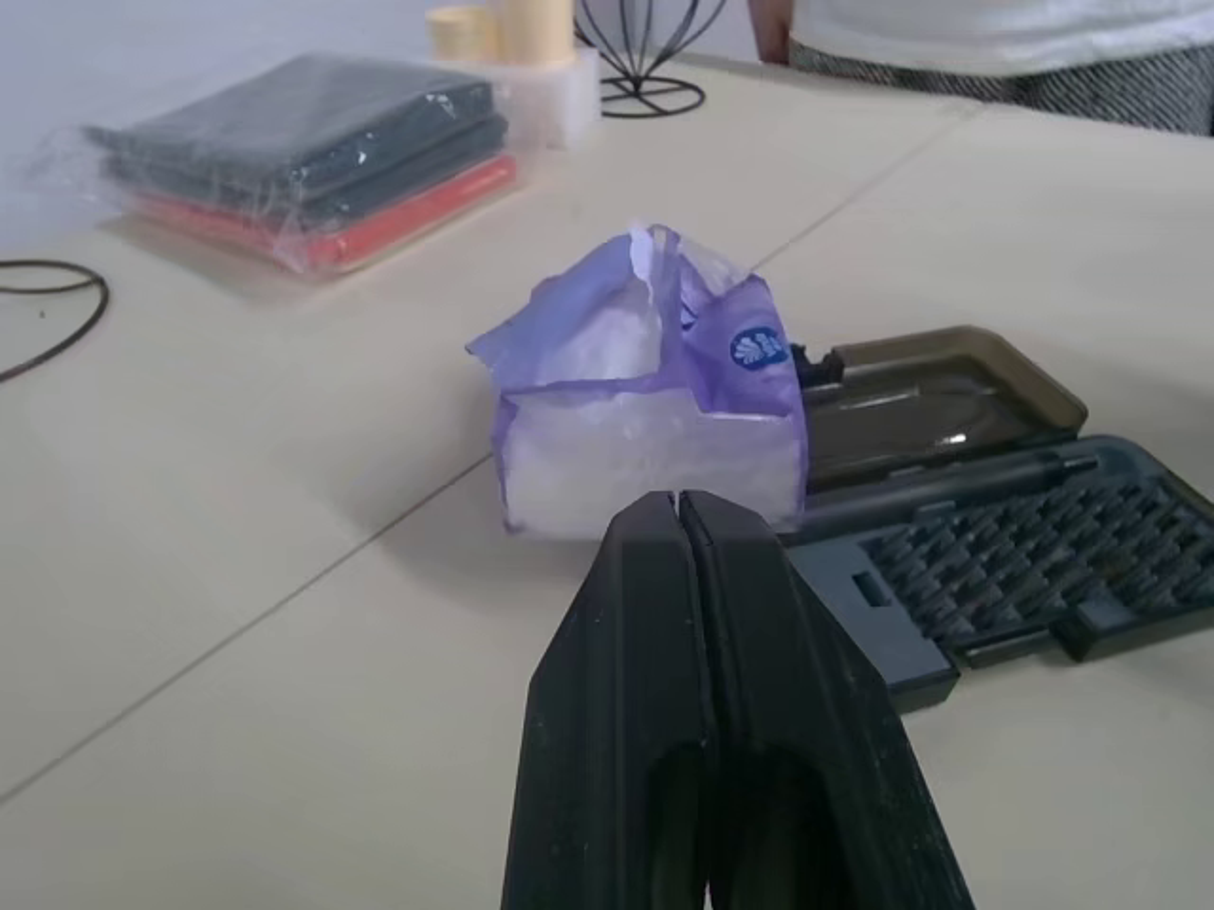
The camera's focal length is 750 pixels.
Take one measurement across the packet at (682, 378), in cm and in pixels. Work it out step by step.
Real size: about 10.1 cm
Endpoints: (495, 391), (798, 370)
Size in pixels = sqrt((798 - 495)^2 + (391 - 370)^2) = 304 px
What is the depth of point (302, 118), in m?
0.46
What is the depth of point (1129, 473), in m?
0.26
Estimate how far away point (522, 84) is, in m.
0.56
